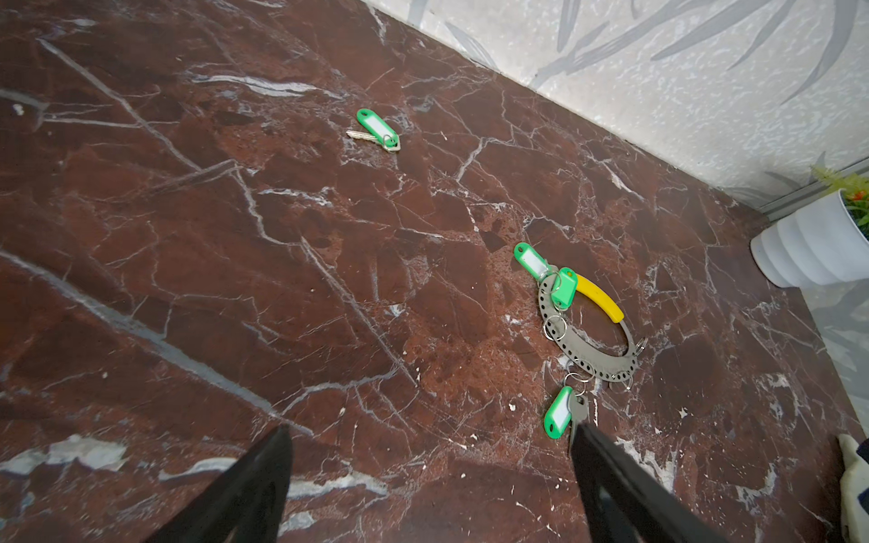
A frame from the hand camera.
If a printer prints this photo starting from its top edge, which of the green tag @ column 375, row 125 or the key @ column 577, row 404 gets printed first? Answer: The green tag
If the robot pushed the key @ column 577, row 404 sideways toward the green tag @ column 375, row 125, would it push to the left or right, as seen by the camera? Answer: Left
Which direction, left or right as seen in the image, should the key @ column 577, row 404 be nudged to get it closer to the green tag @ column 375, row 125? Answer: Left
